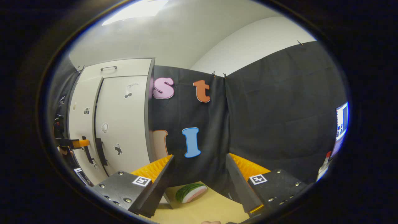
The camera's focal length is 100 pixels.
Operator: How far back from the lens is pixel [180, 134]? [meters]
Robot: 0.795 m.
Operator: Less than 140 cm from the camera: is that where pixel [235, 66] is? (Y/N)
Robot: Y.
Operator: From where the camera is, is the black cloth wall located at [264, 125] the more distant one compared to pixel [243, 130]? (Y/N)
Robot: N.
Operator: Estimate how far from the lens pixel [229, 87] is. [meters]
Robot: 1.046 m.
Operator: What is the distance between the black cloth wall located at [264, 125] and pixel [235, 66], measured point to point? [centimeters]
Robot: 87.4 cm.
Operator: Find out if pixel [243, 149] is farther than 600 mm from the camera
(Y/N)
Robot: Y.
